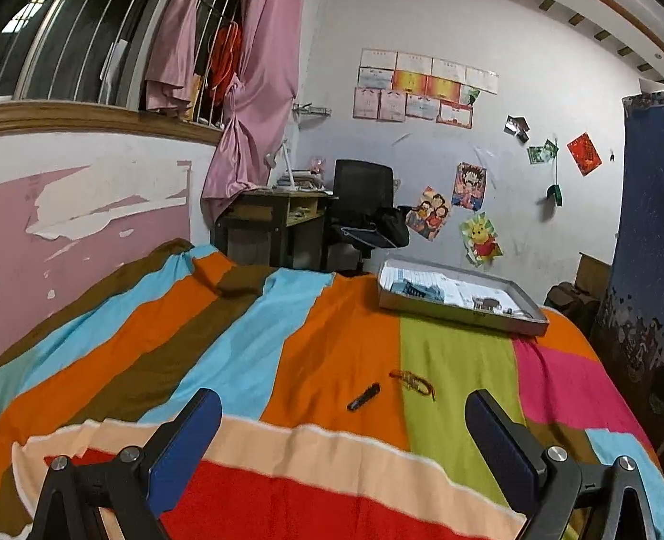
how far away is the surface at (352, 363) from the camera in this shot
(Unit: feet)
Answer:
1.4ft
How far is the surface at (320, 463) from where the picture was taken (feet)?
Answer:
0.9ft
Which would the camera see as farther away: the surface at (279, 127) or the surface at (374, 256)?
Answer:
the surface at (374, 256)
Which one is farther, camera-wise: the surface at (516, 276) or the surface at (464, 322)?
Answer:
the surface at (516, 276)
